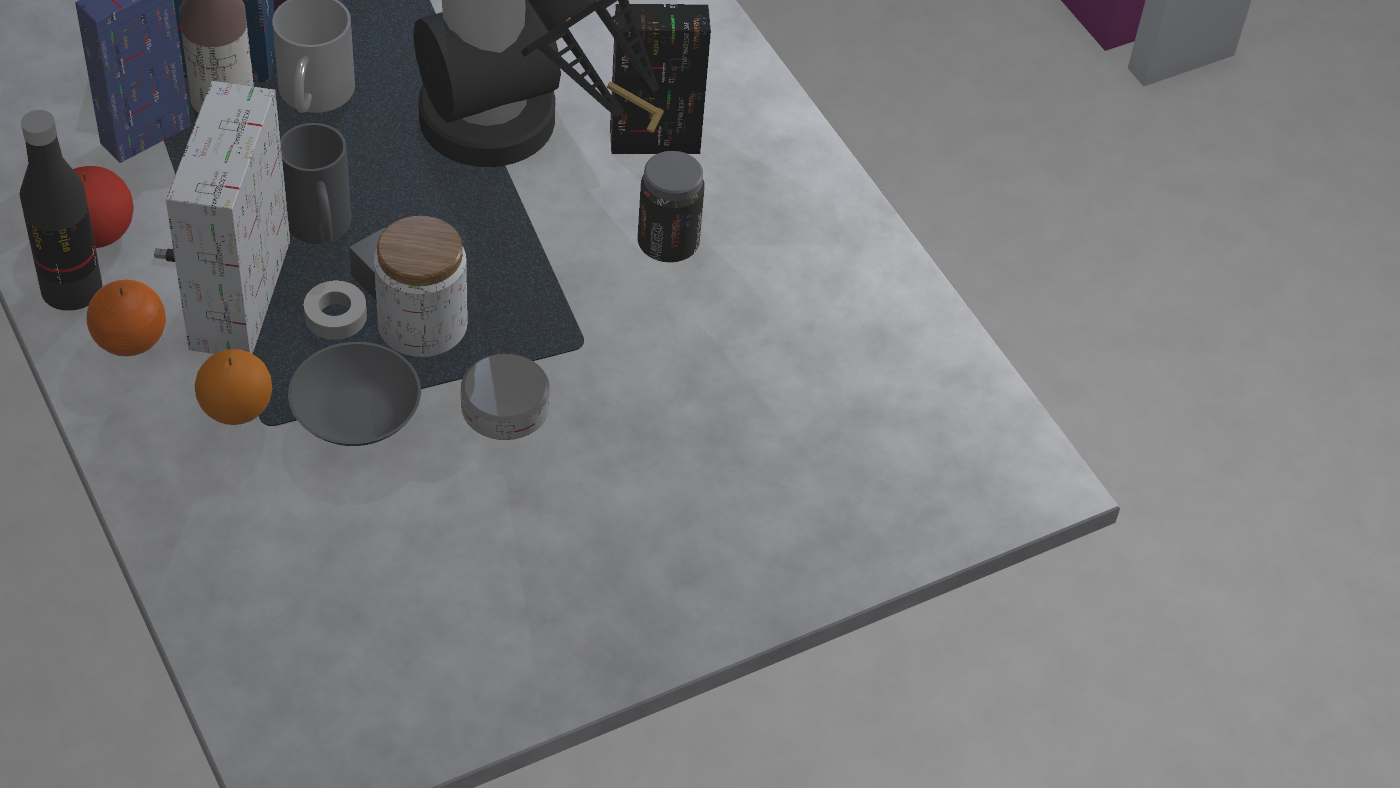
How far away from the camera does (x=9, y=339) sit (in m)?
3.577

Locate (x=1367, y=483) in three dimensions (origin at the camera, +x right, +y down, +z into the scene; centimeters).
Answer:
(95.9, 12.9, 356.2)

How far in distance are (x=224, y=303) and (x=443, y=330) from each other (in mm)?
210

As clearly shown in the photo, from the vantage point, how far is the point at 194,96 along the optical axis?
2.583m

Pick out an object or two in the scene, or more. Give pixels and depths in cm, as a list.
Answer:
- bowl (354, 393): 238.8 cm
- jar (421, 286): 234.7 cm

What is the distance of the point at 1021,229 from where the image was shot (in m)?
3.837

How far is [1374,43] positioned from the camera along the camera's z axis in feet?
13.640

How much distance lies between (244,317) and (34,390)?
4.158ft

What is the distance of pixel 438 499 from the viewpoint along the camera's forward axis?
2.322 m

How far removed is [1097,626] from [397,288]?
54.46 inches

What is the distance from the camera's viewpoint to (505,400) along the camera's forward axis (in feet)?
7.732

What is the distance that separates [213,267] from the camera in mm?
2313

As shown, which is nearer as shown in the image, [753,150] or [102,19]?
[102,19]

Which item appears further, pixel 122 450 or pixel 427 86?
pixel 427 86

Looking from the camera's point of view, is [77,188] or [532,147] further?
[532,147]

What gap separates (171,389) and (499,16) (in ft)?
1.618

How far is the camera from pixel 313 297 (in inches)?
96.14

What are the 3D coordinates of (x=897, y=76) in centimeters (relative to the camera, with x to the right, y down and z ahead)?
(32.1, -51.7, 403.6)
